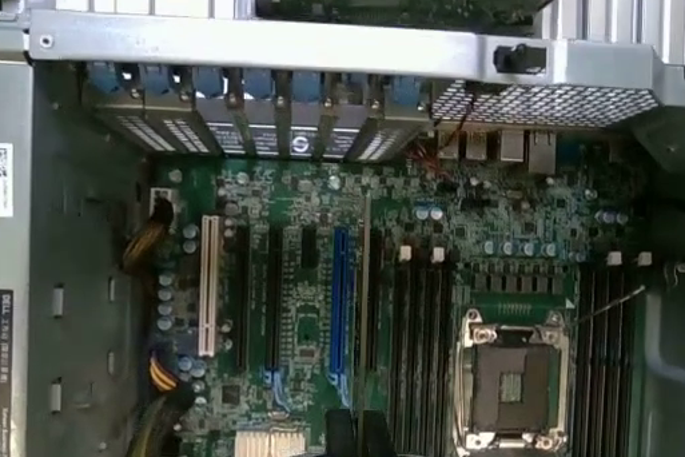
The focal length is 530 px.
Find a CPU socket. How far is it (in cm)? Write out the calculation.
Pixel: (513, 366)
Edges: (512, 325), (512, 448)
Size in pixels = 448 - 325 = 123 px
True size ≈ 8.1 cm
Distance = focal length · true size / size in pixels = 530 · 8.1 / 123 = 34.9 cm
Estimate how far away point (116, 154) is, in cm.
27.4
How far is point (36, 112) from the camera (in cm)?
18.7
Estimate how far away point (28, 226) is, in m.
0.185
